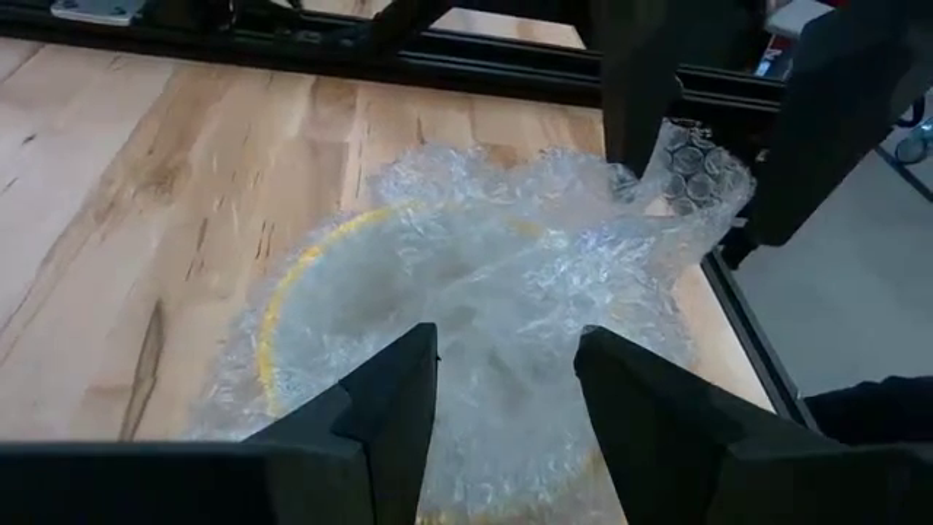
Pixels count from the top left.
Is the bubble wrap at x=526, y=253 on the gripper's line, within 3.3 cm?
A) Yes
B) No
A)
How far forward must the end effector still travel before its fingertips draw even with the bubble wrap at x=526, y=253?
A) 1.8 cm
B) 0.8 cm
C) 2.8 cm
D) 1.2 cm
C)
